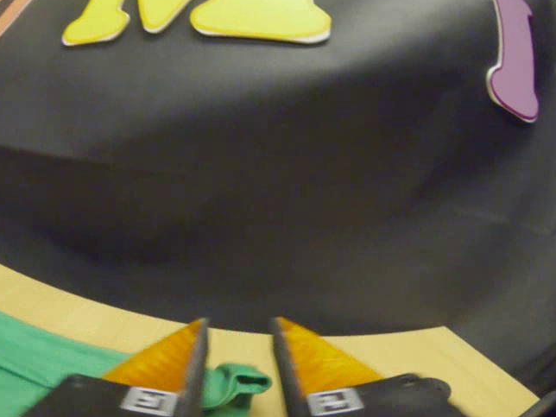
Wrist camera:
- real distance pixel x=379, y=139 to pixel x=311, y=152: 7.1 cm
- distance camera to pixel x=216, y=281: 28.9 cm
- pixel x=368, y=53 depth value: 21.9 cm
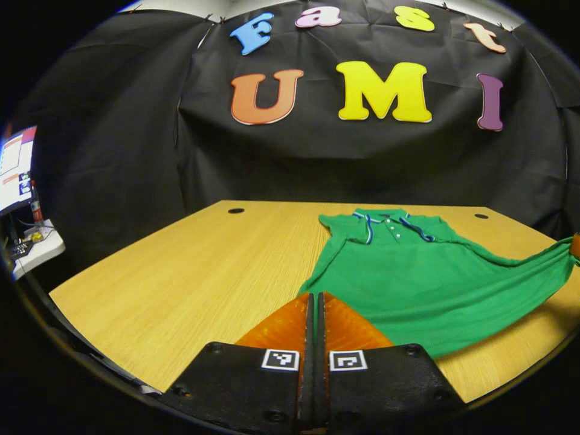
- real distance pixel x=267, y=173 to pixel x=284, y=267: 49.8 cm
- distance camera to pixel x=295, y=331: 8.2 cm
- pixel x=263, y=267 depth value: 29.5 cm
